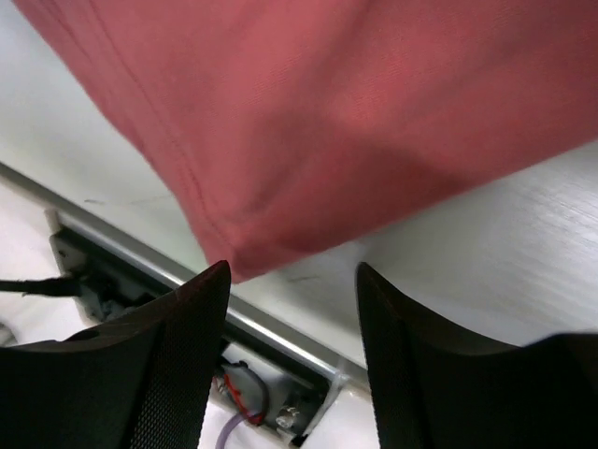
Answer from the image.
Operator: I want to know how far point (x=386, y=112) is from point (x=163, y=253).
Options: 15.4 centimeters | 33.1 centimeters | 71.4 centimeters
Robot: 15.4 centimeters
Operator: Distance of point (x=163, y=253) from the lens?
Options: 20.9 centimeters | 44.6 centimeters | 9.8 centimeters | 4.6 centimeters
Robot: 20.9 centimeters
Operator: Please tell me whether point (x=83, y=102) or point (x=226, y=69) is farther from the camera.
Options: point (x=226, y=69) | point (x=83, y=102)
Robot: point (x=83, y=102)
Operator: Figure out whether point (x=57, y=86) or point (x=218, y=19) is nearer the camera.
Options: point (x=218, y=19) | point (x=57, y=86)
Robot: point (x=218, y=19)
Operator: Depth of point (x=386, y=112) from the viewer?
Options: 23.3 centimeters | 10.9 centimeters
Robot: 10.9 centimeters
